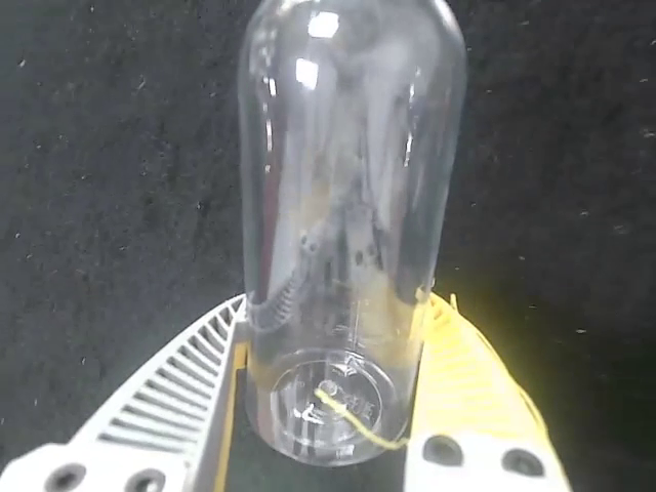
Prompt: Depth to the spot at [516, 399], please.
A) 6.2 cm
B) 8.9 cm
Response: B

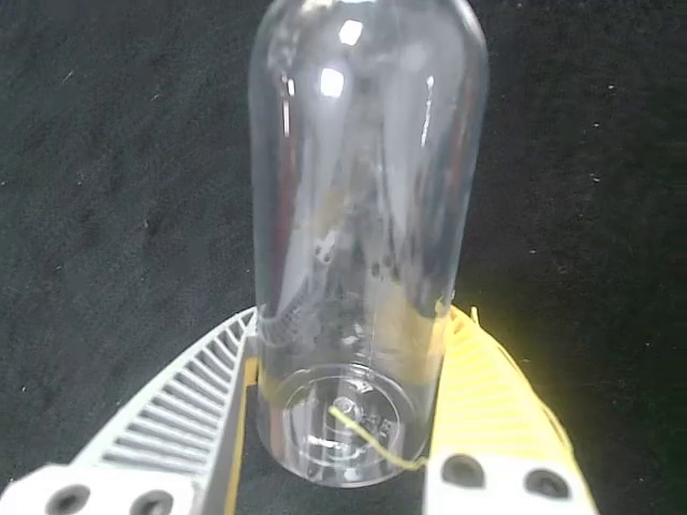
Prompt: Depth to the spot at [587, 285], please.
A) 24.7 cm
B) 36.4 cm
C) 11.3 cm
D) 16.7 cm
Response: D

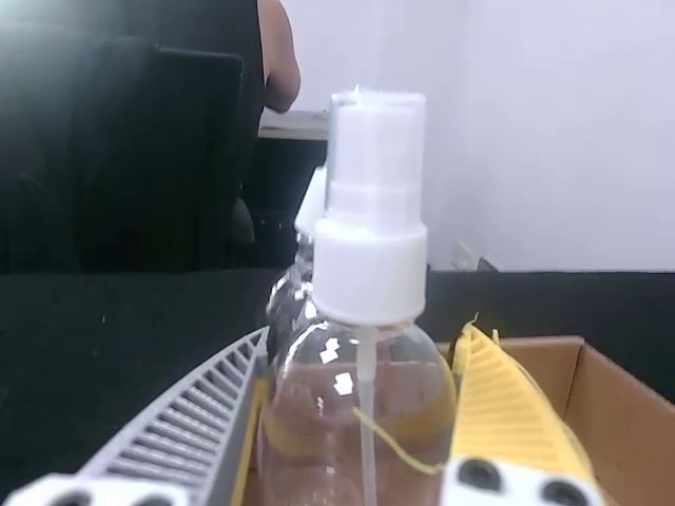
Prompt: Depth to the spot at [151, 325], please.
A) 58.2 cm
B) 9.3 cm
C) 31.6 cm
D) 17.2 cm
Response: C

